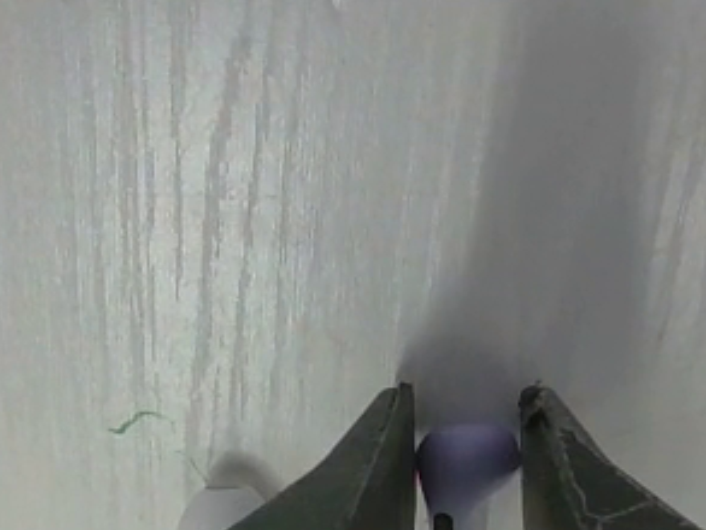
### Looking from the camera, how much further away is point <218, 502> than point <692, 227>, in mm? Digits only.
21

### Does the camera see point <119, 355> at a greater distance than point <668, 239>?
yes

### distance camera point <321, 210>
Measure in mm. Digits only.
143

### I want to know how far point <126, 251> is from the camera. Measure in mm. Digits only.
151

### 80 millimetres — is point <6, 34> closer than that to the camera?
no

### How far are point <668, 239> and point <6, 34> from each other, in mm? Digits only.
100

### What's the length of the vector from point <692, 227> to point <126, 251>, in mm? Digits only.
86

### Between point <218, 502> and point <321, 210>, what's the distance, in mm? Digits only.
51

